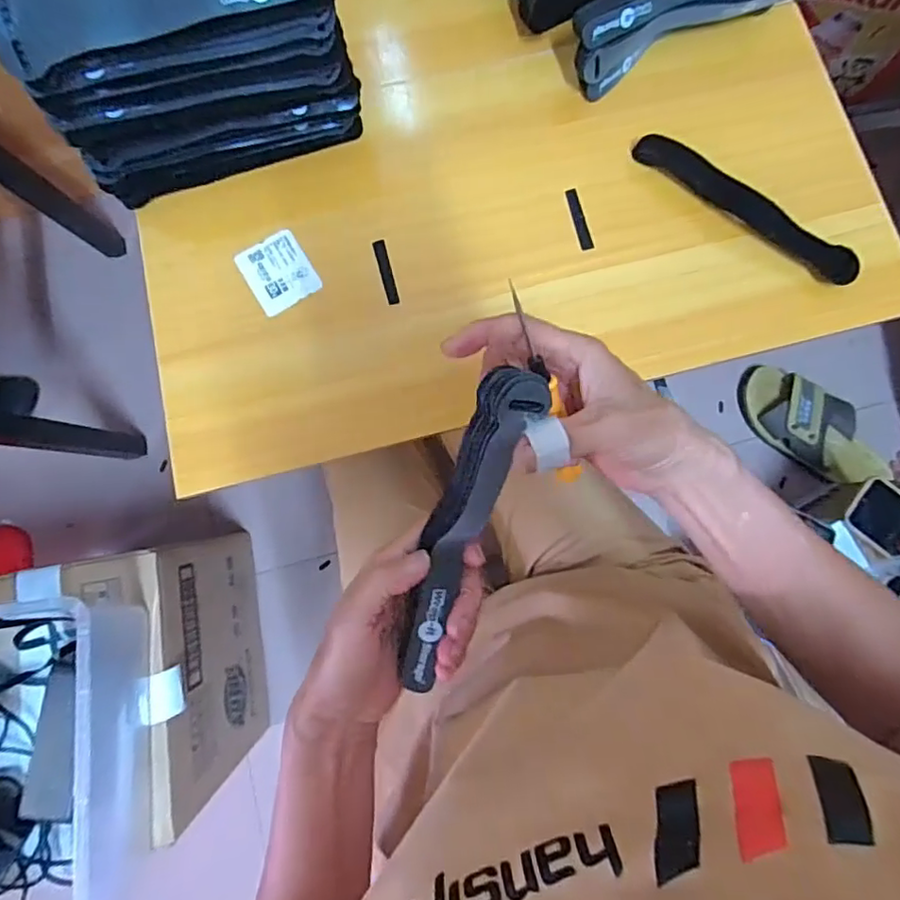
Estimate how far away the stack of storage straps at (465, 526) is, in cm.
29.8
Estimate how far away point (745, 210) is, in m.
0.451
